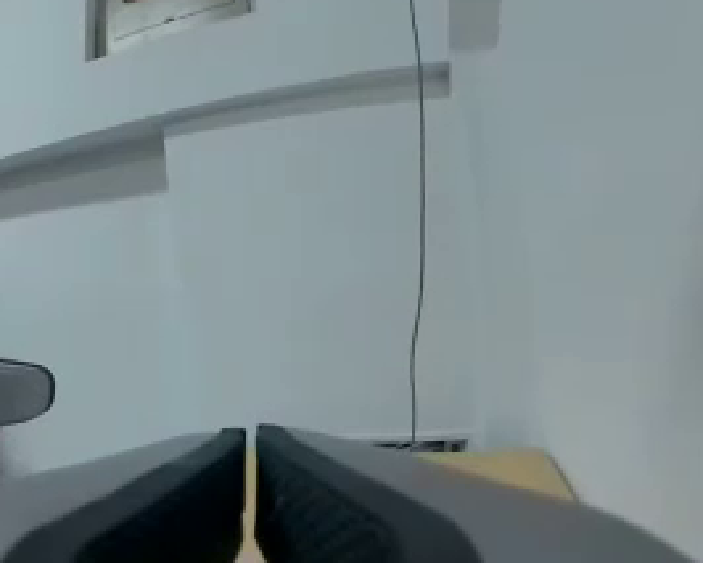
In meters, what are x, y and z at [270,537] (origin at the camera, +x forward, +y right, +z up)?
(0.097, -0.018, -0.069)

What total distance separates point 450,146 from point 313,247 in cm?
35.3

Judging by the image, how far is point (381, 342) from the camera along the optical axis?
2.849ft

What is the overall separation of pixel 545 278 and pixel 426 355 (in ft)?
0.939

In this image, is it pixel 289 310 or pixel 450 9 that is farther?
pixel 289 310

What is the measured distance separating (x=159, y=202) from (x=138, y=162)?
0.426ft

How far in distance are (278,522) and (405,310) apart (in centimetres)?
77.3

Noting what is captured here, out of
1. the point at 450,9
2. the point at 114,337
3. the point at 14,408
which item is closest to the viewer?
the point at 14,408

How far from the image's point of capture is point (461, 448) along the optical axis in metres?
0.893

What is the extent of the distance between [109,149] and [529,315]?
1102 mm

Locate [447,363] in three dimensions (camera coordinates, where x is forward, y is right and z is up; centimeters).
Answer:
(86.7, 20.5, -17.3)

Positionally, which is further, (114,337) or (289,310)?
(114,337)

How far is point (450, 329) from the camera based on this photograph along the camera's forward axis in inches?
33.68

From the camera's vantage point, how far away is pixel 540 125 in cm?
63.6

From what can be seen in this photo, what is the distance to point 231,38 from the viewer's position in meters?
0.742

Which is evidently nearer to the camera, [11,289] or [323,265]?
[323,265]

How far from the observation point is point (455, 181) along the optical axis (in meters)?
0.813

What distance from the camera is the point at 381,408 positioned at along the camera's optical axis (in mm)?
890

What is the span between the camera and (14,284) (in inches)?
39.32

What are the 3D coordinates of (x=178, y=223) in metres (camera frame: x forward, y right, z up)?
(0.854, -0.397, 0.132)

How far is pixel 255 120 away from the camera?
0.813m

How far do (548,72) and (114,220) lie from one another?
104.2 centimetres

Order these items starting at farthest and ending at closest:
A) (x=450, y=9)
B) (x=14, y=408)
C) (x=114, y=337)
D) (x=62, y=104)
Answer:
(x=114, y=337) > (x=62, y=104) > (x=450, y=9) > (x=14, y=408)
